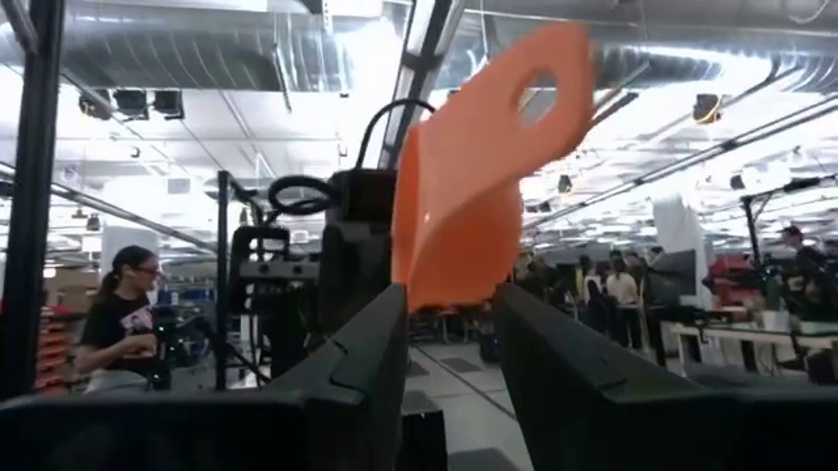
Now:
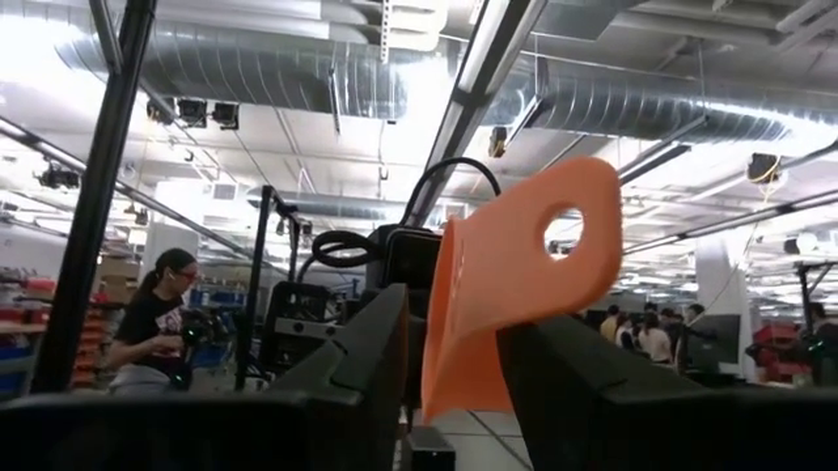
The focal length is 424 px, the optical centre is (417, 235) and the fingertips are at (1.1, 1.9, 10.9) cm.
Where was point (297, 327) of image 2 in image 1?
[263, 269]
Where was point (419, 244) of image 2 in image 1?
[376, 179]
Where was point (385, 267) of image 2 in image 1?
[344, 203]
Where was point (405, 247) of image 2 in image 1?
[362, 184]
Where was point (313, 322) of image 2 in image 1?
[279, 262]
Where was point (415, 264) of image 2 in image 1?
[375, 202]
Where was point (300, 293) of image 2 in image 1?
[261, 237]
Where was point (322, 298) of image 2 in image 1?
[285, 239]
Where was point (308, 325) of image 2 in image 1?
[274, 265]
